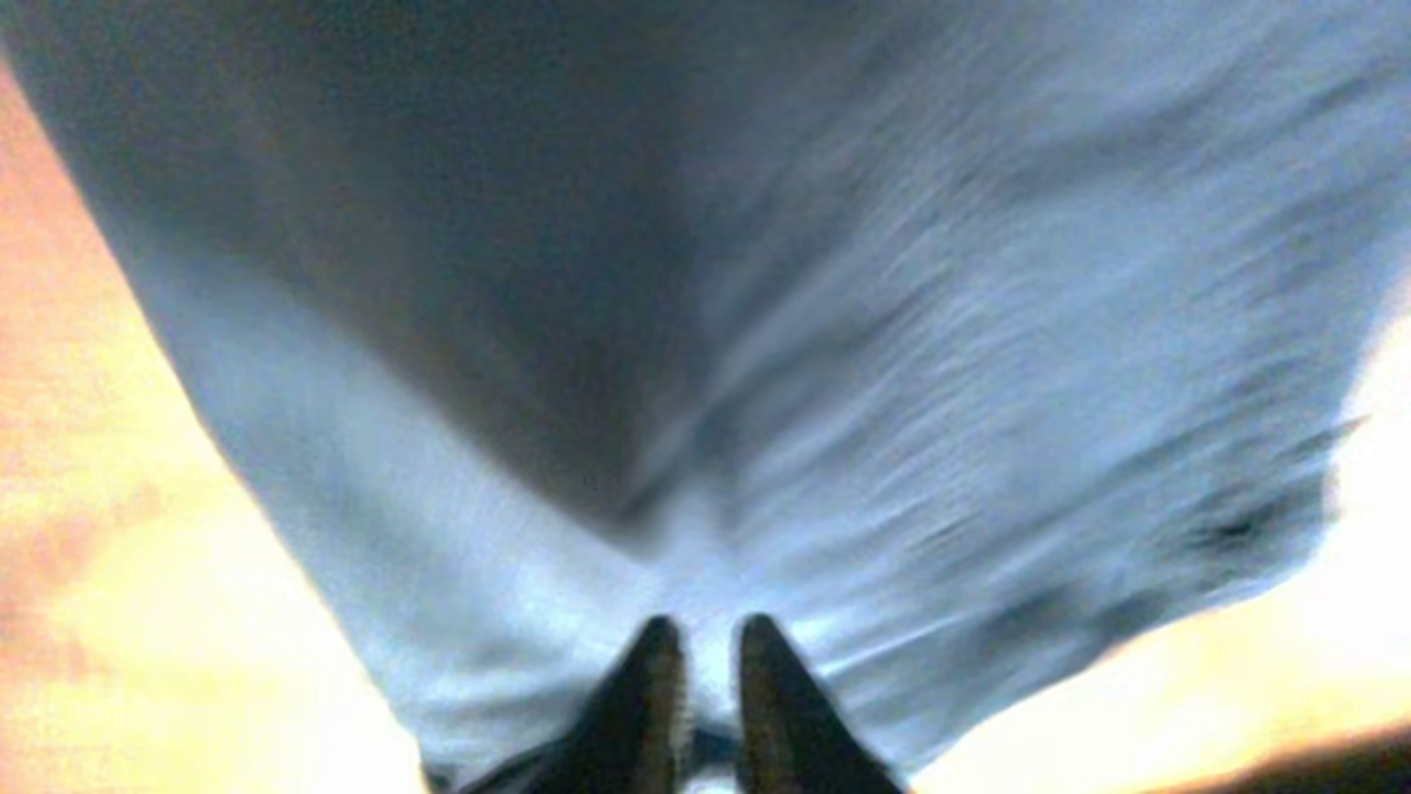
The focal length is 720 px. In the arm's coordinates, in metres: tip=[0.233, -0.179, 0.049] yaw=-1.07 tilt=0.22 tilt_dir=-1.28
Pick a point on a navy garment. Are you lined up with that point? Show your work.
Navy garment: pixel (816, 312)
Where the gripper would land: (645, 429)
Offset right in the picture ≈ 0.034 m
Offset up in the picture ≈ 0.024 m
Picture right, in the arm's axes = (cos(yaw), sin(yaw)) = (cos(-1.07), sin(-1.07)) = (0.480, -0.877)
Picture up, in the arm's axes = (-sin(yaw), cos(yaw)) = (0.877, 0.480)
Move = offset right · picture right + offset up · picture up = 0.034 · (0.480, -0.877) + 0.024 · (0.877, 0.480) = (0.037, -0.018) m
Goal = tip + move = (0.233, -0.179) + (0.037, -0.018) = (0.270, -0.197) m
Distance to move = √(0.037² + (-0.018)²) = 0.041 m
Lined up (within 0.02 m)? 0.041 ≥ 0.02, so no
